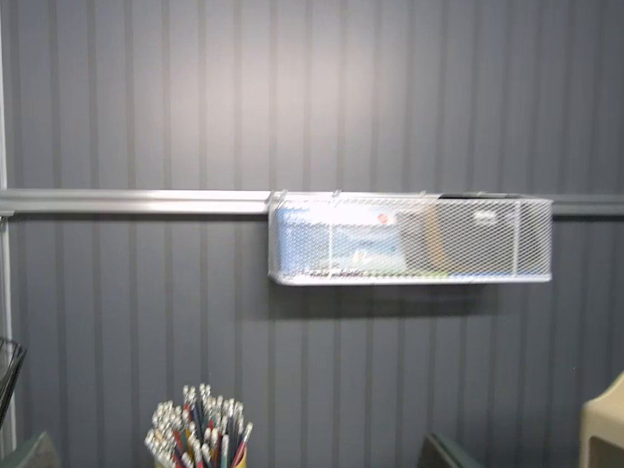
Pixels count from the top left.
I'd like the distance from the camera to the surface at (163, 33). Answer in m.
0.506 m.
Check which of the surface at (345, 439) and the surface at (125, 259) is farther from the camera.
The surface at (345, 439).
From the surface at (345, 439), how far is the surface at (300, 341)? Answer in m.
0.176 m.
Measure the straight-line distance from the surface at (125, 259) to the surface at (259, 249). Answer in m.
0.207 m.
depth of the surface at (259, 249)
Answer in m.
0.591 m.
Where along the depth axis is the surface at (300, 341), counting from the camera? Answer in m.
0.620 m.
